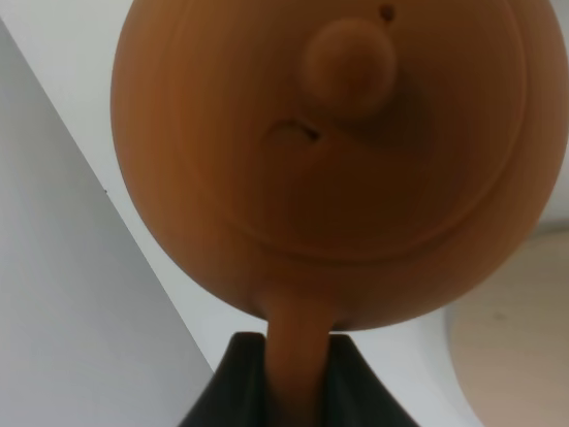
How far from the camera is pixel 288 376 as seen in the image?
0.097m

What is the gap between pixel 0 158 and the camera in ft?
1.146

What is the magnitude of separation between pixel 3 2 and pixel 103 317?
7.31 inches

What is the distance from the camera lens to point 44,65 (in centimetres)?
34.0

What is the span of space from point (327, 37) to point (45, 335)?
12.38 inches

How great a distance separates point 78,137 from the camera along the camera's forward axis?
0.352m

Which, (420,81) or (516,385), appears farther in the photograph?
(516,385)

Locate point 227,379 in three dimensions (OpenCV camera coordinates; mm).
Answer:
(-8, 23, 88)

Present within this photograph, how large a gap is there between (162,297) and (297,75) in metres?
0.322

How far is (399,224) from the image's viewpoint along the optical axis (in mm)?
99

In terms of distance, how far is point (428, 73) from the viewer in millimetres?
97

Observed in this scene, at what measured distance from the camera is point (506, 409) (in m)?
0.248

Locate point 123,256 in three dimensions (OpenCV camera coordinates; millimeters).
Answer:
(-99, 26, 386)

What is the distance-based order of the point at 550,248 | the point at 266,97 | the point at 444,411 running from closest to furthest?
the point at 266,97 → the point at 550,248 → the point at 444,411

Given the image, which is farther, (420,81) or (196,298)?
(196,298)

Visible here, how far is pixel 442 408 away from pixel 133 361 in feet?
0.631

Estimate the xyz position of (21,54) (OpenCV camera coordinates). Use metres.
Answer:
(-0.151, -0.091, 0.357)

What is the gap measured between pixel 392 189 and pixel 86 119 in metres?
0.274

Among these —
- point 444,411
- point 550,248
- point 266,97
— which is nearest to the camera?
point 266,97

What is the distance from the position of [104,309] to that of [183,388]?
7.3 cm

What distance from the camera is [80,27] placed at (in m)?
0.307

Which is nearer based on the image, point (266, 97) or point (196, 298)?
point (266, 97)

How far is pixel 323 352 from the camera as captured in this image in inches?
3.88
